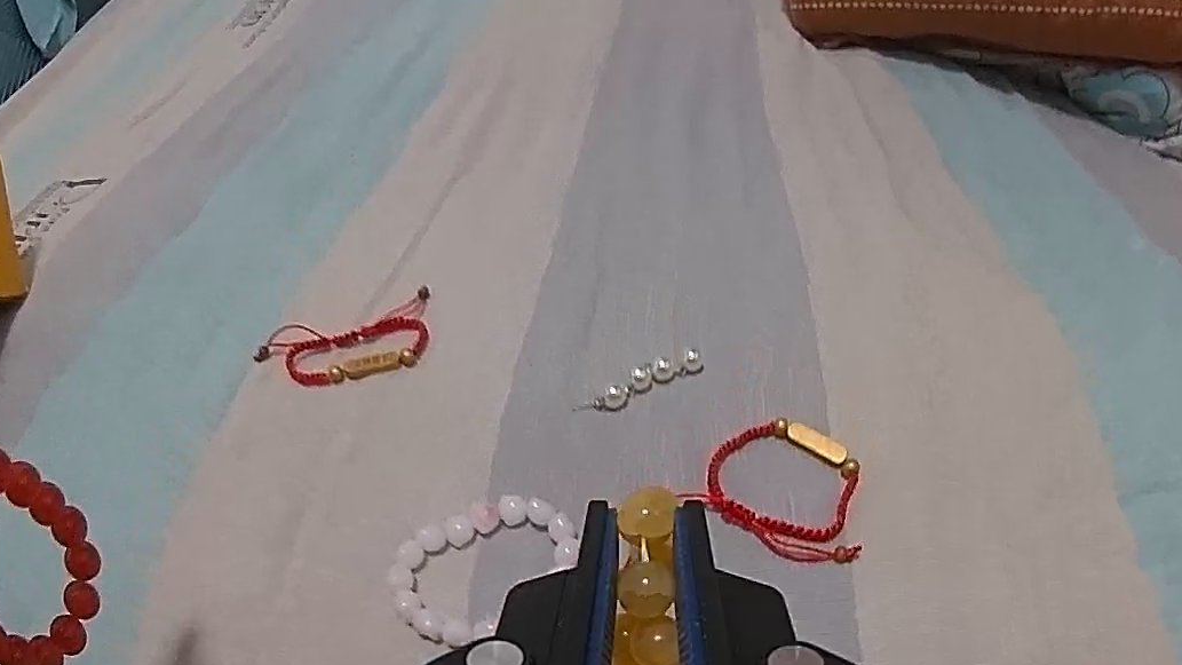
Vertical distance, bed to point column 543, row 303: 0.0 inches
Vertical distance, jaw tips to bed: 5.0 inches
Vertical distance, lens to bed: 9.6 inches
